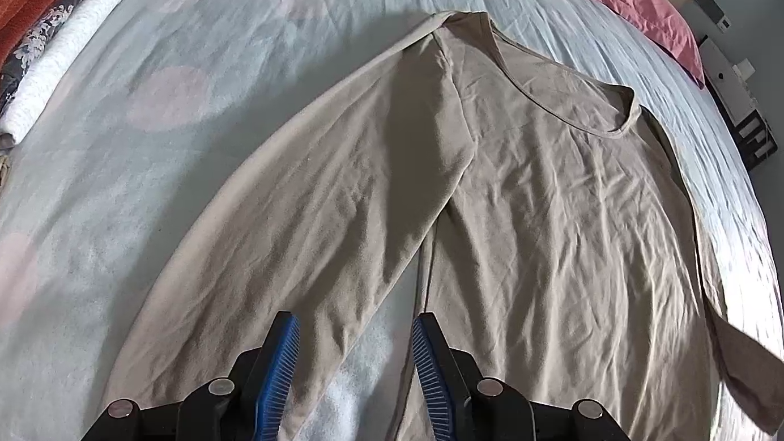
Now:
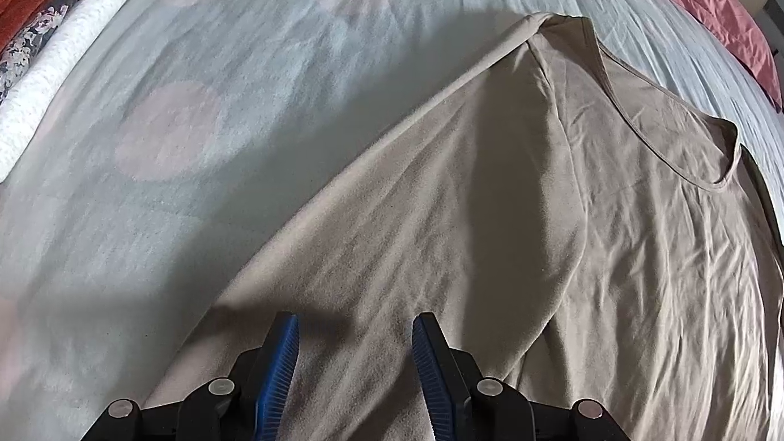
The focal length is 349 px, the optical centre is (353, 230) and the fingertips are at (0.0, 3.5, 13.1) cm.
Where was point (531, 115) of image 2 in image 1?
[431, 81]
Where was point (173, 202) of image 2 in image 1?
[178, 142]
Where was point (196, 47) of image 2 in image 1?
[184, 42]
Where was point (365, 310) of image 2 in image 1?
[317, 197]
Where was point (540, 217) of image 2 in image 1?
[435, 138]
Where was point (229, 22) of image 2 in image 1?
[208, 25]
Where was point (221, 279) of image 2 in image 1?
[217, 185]
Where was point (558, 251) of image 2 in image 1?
[450, 158]
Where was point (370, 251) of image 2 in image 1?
[318, 163]
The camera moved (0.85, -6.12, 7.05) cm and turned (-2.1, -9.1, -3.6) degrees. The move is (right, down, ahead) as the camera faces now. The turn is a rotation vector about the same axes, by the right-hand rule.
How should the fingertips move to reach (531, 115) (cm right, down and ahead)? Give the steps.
Same point in image 1: (431, 81)
Lens distortion: too large to triangulate
Depth by eye ≈ 17.5 cm
Right of the camera ≈ 10.2 cm
Down from the camera ≈ -6.6 cm
Offset = (right, down, depth) − fingertips = (10.2, -6.6, 17.5) − (0.0, 3.5, 13.1) = (10.2, -10.1, 4.4) cm
Between the fingers? no
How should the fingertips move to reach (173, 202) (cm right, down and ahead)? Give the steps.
Same point in image 1: (178, 142)
Lens distortion: too large to triangulate
Depth by eye ≈ 15.8 cm
Right of the camera ≈ -9.1 cm
Down from the camera ≈ -1.4 cm
Offset = (right, down, depth) − fingertips = (-9.1, -1.4, 15.8) − (0.0, 3.5, 13.1) = (-9.1, -4.9, 2.7) cm
Between the fingers? no
